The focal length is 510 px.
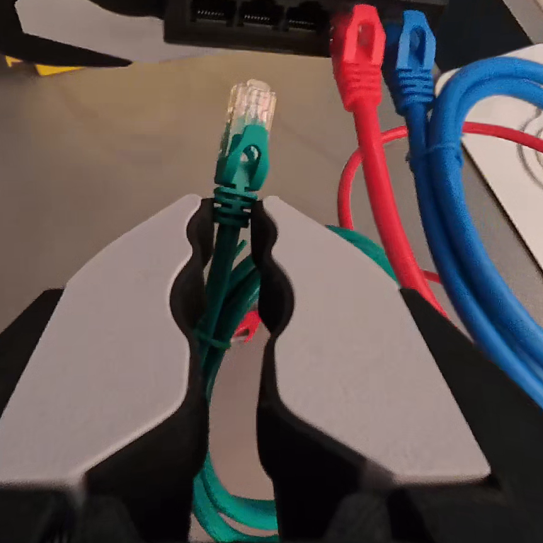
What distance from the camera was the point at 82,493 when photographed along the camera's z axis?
0.209 feet

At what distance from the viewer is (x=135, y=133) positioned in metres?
0.376

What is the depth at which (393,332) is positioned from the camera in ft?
0.290

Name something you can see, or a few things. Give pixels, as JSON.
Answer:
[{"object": "green cord", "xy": [240, 150]}]

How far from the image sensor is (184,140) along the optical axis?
0.384 meters

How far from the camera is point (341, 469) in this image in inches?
2.73

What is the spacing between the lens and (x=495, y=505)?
0.066m

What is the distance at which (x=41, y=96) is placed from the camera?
0.365 meters

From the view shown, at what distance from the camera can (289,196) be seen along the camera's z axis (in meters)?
0.392
